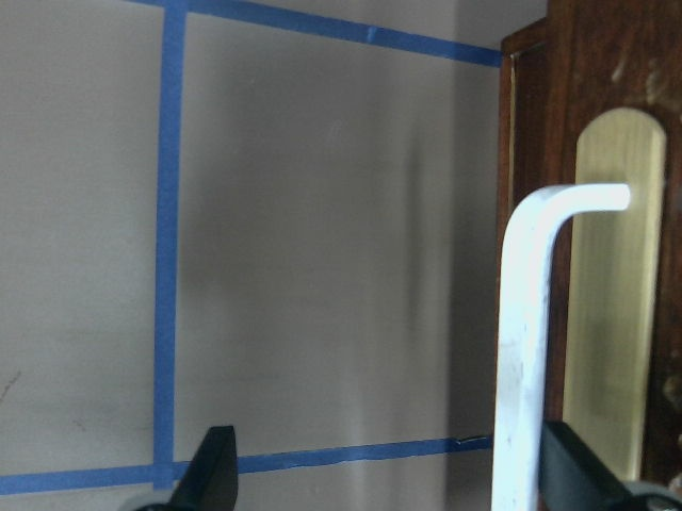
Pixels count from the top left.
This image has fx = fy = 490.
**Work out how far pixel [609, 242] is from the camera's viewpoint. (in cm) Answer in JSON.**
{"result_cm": 16.0}

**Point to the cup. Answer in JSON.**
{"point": null}

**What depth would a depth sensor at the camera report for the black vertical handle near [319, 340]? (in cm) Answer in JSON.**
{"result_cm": null}

